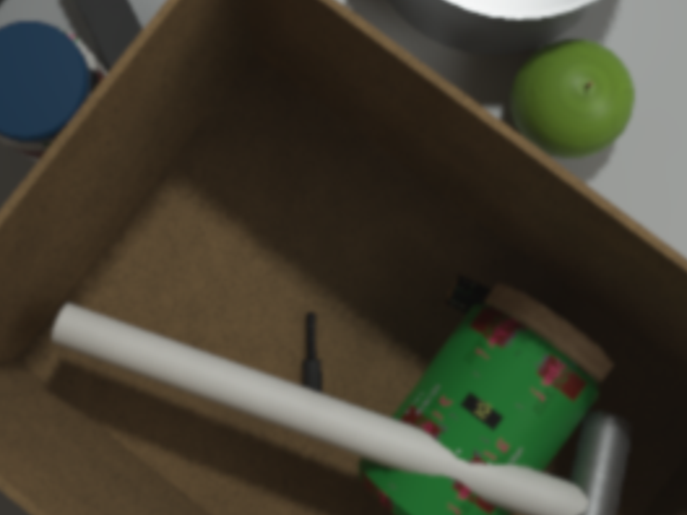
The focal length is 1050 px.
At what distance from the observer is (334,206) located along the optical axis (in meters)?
0.679

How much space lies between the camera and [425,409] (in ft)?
1.935

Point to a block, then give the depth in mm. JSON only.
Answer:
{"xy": [102, 6], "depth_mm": 653}

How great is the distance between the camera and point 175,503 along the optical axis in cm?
62.7

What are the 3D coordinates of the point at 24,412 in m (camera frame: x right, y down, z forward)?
(-0.175, 0.085, 0.569)

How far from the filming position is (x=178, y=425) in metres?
0.668

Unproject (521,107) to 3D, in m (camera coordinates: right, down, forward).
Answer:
(0.107, -0.091, 0.642)

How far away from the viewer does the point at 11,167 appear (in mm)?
676

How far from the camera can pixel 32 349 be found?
667mm

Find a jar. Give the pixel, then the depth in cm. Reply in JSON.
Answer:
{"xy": [490, 414], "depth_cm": 57.5}

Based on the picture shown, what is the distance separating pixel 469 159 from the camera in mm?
550

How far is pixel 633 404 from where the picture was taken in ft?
2.226
